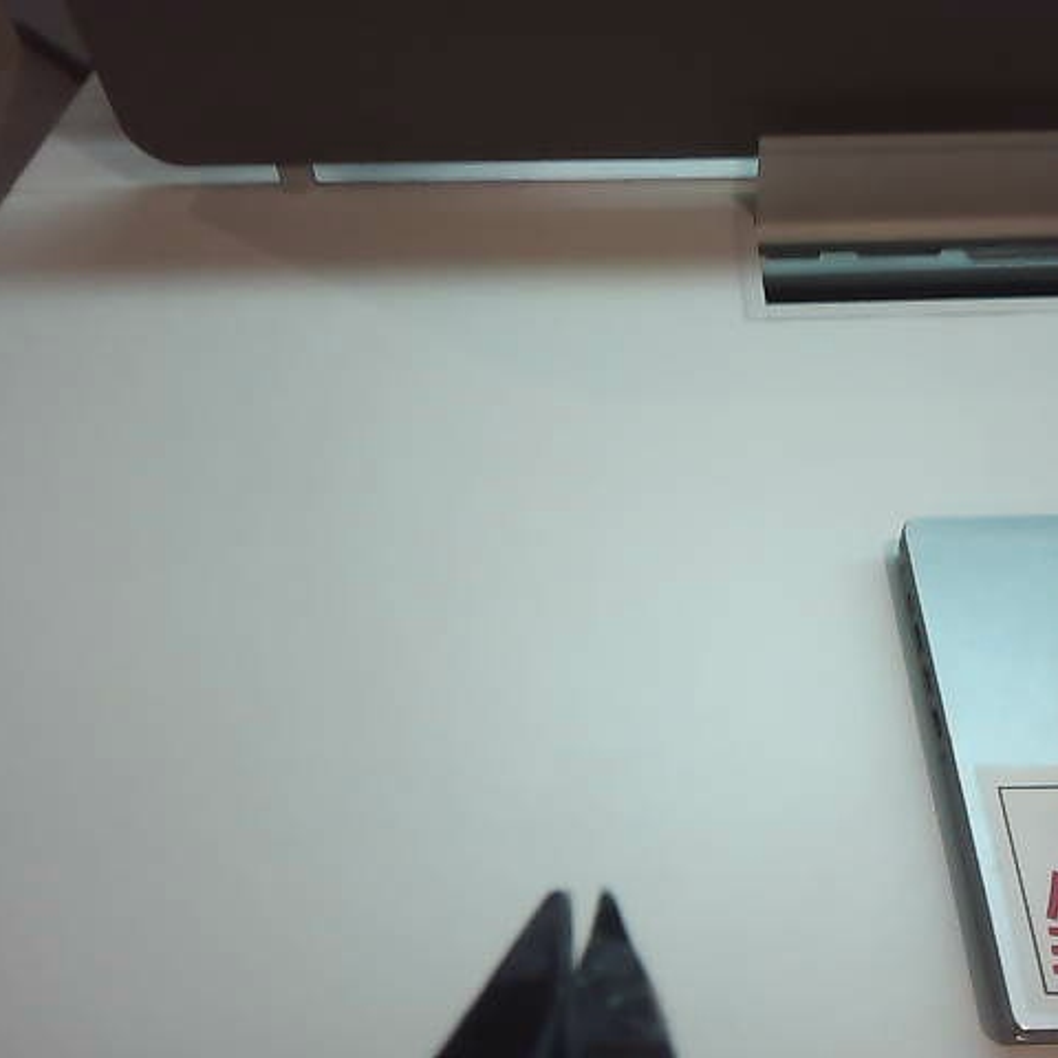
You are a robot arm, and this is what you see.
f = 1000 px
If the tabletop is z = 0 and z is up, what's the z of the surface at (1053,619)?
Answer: It's 0.021 metres up.
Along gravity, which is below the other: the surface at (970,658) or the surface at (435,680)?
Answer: It's the surface at (435,680).
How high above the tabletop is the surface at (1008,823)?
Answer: Its height is 0.021 metres.
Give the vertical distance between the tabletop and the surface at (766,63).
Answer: Its height is 0.093 metres.
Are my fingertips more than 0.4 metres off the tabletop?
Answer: no
